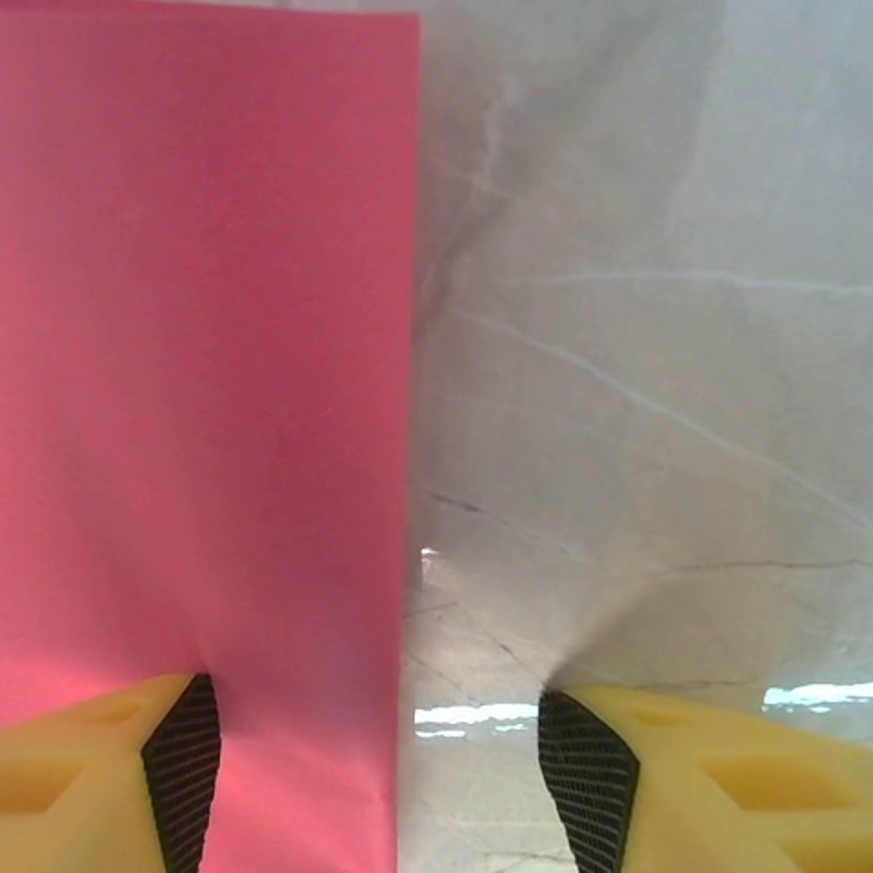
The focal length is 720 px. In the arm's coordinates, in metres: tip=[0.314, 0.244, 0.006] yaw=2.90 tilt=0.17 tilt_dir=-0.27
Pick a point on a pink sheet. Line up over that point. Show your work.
Pink sheet: at (108, 231)
Spot straight below the gripper: (388, 708)
Error right in the image ≈ -0.025 m
Error up in the image ≈ 0.061 m
Image right, in the arm's axes = (cos(yaw), sin(yaw)) = (cos(2.90), sin(2.90)) = (-0.971, 0.239)
Image up, in the arm's axes = (-sin(yaw), cos(yaw)) = (-0.239, -0.971)
Move = error right × image right + error up × image up = -0.025 × (-0.971, 0.239) + 0.061 × (-0.239, -0.971) = (0.010, -0.065) m
Target = tip + move = (0.314, 0.244) + (0.010, -0.065) = (0.324, 0.179) m
Distance to move = √(0.010² + (-0.065)²) = 0.066 m
Lined up before the move (within 0.02 m)? 0.066 ≥ 0.02, so no
